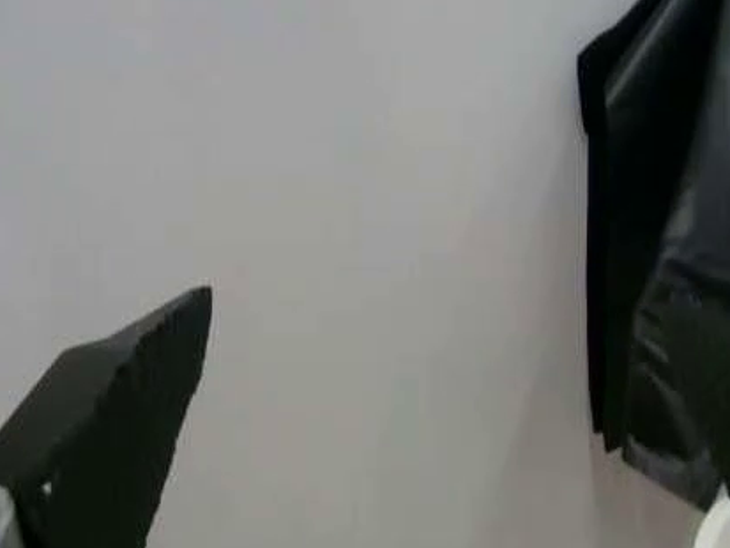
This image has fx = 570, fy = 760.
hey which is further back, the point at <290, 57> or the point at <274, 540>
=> point at <274, 540>
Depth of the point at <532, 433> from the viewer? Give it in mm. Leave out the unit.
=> 557
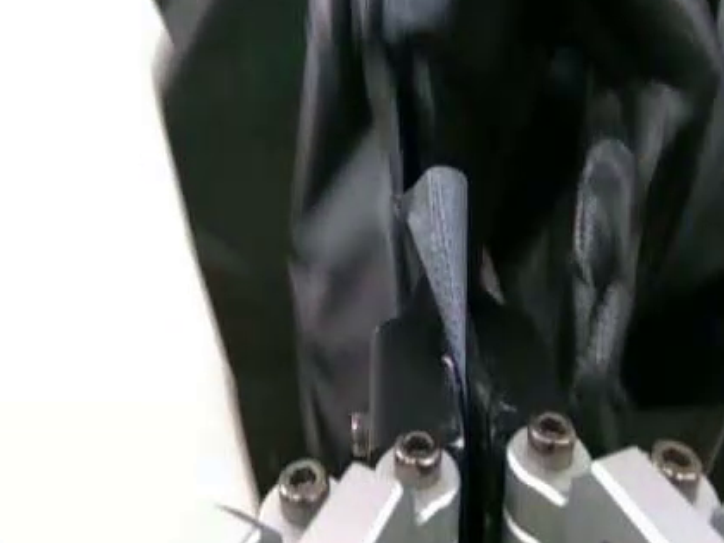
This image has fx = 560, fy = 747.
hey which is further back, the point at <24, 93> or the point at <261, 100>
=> point at <24, 93>
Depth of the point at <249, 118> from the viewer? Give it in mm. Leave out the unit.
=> 253
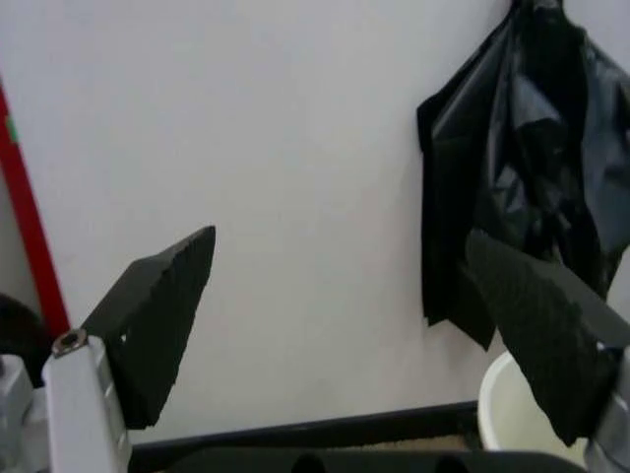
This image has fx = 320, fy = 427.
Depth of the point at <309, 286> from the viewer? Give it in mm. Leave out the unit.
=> 532
